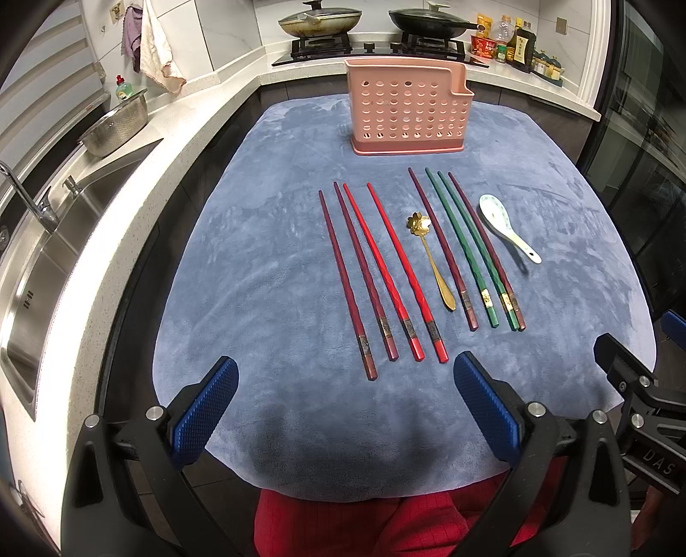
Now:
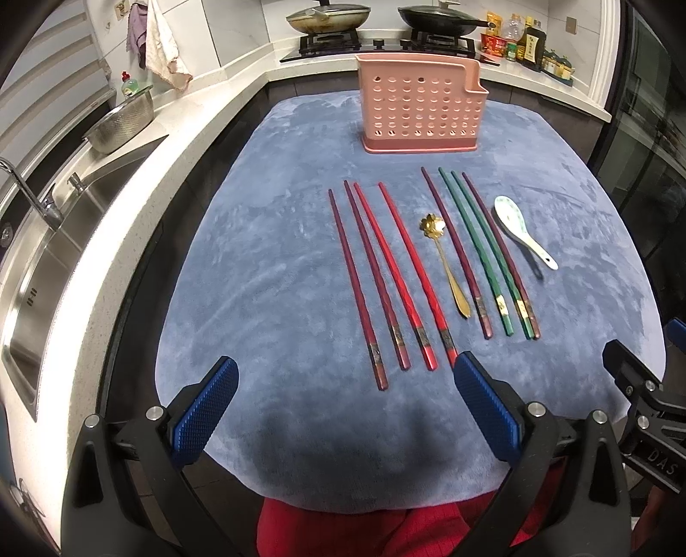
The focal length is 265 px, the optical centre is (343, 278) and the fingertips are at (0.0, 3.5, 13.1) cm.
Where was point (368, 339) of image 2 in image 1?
[357, 332]
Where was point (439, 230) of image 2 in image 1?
[425, 228]
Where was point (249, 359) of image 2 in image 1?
[244, 354]
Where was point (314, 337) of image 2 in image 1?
[305, 331]
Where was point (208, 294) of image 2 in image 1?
[203, 292]
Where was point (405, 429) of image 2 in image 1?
[394, 418]
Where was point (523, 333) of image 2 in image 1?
[508, 324]
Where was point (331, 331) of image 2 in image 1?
[321, 325]
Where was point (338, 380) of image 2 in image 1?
[328, 371]
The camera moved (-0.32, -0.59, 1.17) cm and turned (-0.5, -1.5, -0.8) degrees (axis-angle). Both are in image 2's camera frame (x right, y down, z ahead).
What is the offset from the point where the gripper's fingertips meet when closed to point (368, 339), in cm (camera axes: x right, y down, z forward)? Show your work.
In image 1: (357, 332)
Lens distortion: small
Corrected for the turn = (357, 332) rotated by (0.5, 1.5, 0.8) degrees = (363, 330)
Shift in y = 330 - 339 = -9 px, too small to triangulate
Estimated depth ≈ 22.1 cm
Right of the camera = (x - centre x) × depth / focal length = (368 - 343) × 22.1 / 265 = 2.1 cm
Down from the camera = (y - centre y) × depth / focal length = (339 - 278) × 22.1 / 265 = 5.1 cm
Offset = (right, down, depth) - fingertips = (2.1, 5.1, 22.1) - (0.0, 3.5, 13.1) = (2.1, 1.6, 9.0) cm
Between the fingers? no
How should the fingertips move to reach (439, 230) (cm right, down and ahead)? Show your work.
In image 1: (425, 228)
Lens distortion: small
Corrected for the turn = (425, 228) rotated by (0.5, 1.5, 0.8) degrees = (434, 226)
Shift in x = 434 - 439 = -5 px, too small to triangulate
Estimated depth ≈ 26.4 cm
Right of the camera ≈ 10.1 cm
Down from the camera ≈ -5.0 cm
Offset = (right, down, depth) - fingertips = (10.1, -5.0, 26.4) - (0.0, 3.5, 13.1) = (10.1, -8.5, 13.3) cm
Between the fingers? no
